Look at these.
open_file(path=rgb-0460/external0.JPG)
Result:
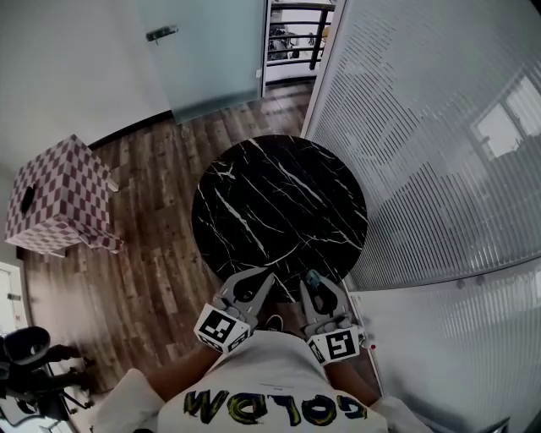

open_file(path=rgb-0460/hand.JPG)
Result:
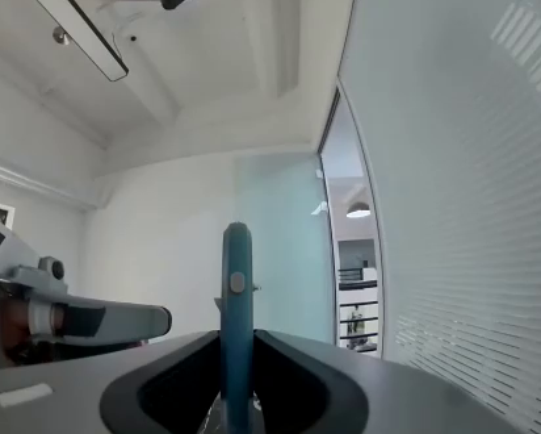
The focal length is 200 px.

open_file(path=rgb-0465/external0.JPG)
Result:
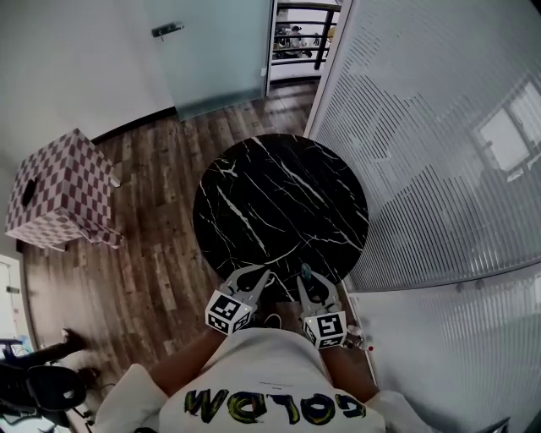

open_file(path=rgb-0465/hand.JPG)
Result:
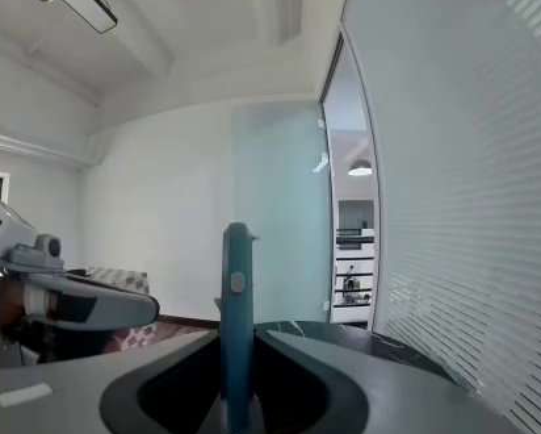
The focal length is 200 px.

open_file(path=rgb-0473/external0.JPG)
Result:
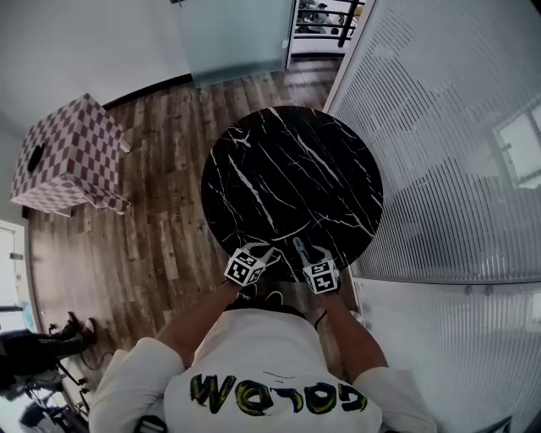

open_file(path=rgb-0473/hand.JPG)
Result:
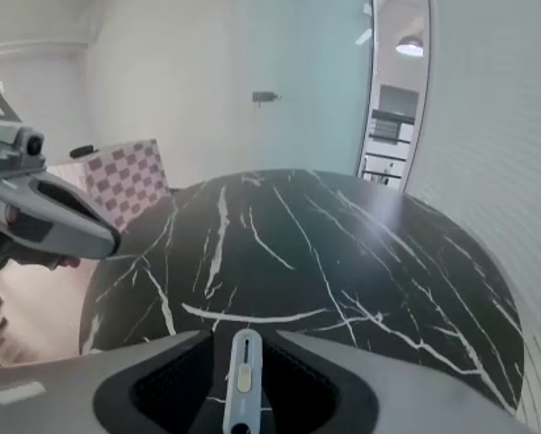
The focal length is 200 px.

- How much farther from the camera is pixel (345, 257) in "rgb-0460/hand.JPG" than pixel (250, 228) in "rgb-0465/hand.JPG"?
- 1.06 m.
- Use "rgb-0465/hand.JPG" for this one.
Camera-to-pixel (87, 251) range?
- Approximately 1.97 m.
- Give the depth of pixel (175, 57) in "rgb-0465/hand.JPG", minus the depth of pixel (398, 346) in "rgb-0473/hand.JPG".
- 1.99 m.
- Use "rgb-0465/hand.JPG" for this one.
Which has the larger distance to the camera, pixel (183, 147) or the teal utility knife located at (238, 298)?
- Pixel (183, 147).
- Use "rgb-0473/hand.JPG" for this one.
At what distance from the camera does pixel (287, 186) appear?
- Approximately 0.58 m.
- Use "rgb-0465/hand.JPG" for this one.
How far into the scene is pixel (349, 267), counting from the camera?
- Approximately 2.18 m.
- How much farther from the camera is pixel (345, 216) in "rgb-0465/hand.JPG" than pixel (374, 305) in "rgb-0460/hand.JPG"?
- 0.83 m.
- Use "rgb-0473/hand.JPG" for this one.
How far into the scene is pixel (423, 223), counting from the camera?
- Approximately 0.42 m.
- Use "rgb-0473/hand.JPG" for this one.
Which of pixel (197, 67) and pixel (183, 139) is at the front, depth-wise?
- Pixel (197, 67).
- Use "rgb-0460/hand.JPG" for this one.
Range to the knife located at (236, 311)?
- Approximately 0.09 m.
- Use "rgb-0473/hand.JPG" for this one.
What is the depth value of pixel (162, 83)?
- Approximately 1.58 m.
